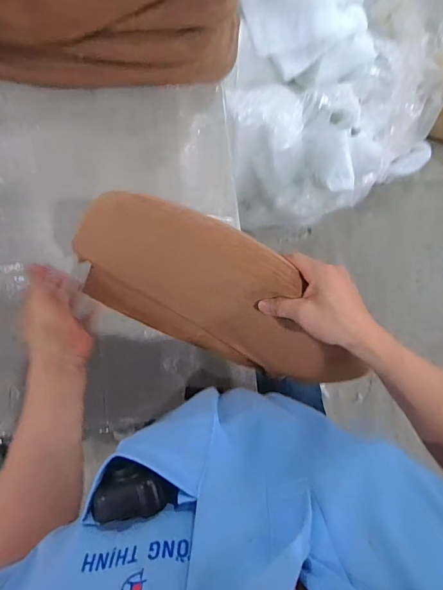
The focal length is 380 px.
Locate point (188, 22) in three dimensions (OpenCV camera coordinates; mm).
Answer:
(-55, -457, 641)

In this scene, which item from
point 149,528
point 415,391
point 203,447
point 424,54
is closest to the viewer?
point 149,528

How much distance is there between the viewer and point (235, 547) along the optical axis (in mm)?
226

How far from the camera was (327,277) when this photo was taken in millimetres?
450

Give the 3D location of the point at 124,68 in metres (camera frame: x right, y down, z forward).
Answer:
(-0.173, -0.406, 0.686)

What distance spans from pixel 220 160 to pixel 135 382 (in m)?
0.442

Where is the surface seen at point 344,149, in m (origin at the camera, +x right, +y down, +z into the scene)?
(0.375, -0.444, 1.167)

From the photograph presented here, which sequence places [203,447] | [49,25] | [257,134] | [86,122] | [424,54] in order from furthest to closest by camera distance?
[424,54] > [257,134] > [86,122] > [49,25] > [203,447]

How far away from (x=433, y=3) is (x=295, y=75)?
57.7cm

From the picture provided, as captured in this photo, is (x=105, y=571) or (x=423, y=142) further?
(x=423, y=142)

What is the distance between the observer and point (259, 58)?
1121 mm

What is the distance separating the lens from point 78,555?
242 millimetres

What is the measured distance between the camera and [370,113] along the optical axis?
1.283 metres

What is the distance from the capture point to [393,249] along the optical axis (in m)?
1.513

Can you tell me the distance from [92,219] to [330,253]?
48.19 inches

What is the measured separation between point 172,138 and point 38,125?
0.246m

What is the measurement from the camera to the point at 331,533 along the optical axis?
0.228 m

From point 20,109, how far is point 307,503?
0.785 metres

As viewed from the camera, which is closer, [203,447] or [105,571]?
[105,571]

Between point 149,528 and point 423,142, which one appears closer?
point 149,528

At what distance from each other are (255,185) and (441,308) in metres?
0.881

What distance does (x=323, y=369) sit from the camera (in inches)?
22.00

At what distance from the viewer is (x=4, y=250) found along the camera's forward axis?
680 millimetres
